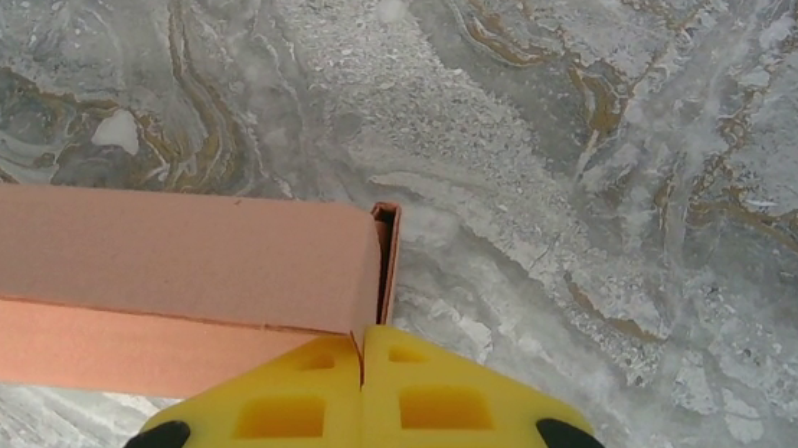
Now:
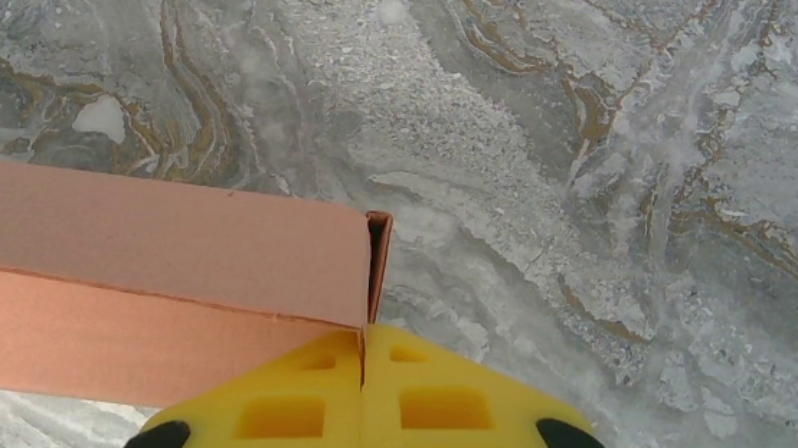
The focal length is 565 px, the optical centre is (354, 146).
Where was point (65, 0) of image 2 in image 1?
[83, 21]
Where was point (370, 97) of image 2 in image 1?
[370, 98]
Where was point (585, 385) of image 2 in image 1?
[594, 386]
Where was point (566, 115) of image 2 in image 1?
[574, 107]
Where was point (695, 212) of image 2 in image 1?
[716, 203]
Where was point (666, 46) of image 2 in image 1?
[684, 27]
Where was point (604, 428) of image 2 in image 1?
[614, 430]
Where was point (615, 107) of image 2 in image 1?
[627, 95]
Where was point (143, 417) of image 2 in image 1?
[155, 412]
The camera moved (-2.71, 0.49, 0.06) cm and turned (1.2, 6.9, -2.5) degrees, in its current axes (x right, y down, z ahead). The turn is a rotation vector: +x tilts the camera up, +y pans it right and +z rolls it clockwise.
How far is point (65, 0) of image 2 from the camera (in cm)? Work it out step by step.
In image 1: (83, 21)
Lens distortion: small
With the camera's turn undone = (83, 21) rotated by (-1.2, -6.9, 2.5) degrees = (1, 11)
Disparity in x = 1 − 65 = -64 px
Pixels from centre = 1 − 354 = -353 px
Depth = (focal length × move right − pixels from centre × move ahead) ÷ disparity = (565 × (-2.71) − (-353) × 0.06) ÷ (-64) = (-1531.15 − (-21.18)) ÷ (-64) = -1509.97 ÷ (-64) = 23.6 cm
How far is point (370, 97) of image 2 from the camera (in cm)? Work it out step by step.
In image 1: (370, 98)
Lens distortion: small
With the camera's turn undone = (370, 98) rotated by (-1.2, -6.9, 2.5) degrees = (304, 109)
Disparity in x = 304 − 370 = -66 px
Pixels from centre = 304 − 354 = -50 px
Depth = (focal length × move right − pixels from centre × move ahead) ÷ disparity = (565 × (-2.71) − (-50) × 0.06) ÷ (-66) = (-1531.15 − (-3)) ÷ (-66) = -1528.15 ÷ (-66) = 23.2 cm
